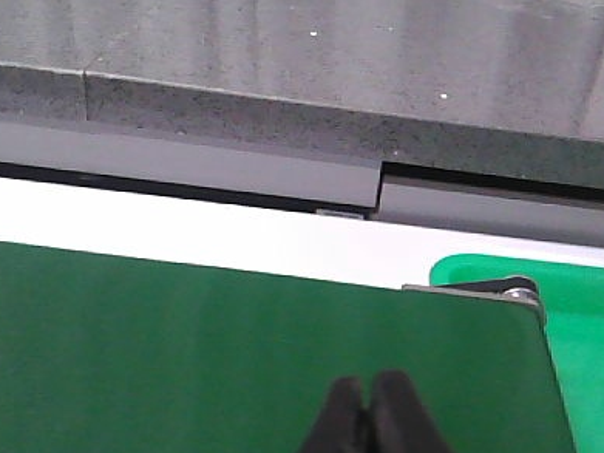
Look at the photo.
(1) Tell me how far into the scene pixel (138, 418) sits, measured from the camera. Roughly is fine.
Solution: From the viewpoint of this photo, pixel (138, 418) is 32 centimetres away.
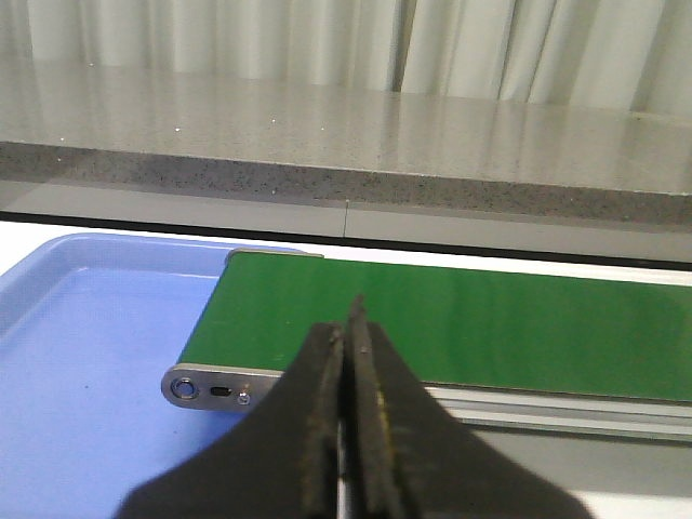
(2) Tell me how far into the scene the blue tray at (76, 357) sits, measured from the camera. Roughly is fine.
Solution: From the viewpoint of this photo, the blue tray at (76, 357) is 40 centimetres away.
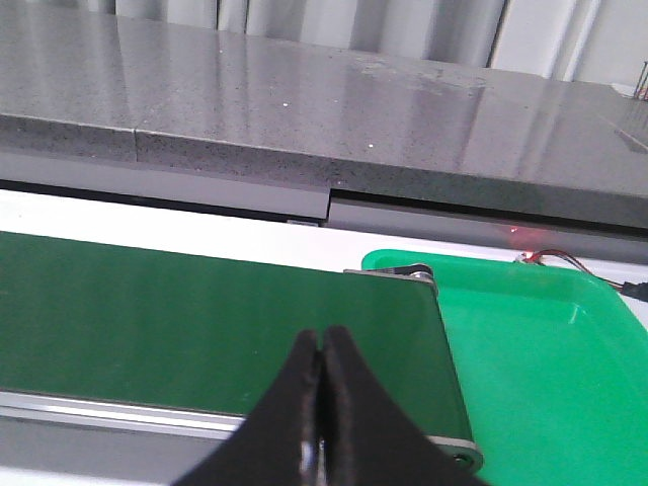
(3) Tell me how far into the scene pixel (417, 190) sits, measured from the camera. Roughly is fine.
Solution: From the viewpoint of this photo, pixel (417, 190) is 58 centimetres away.
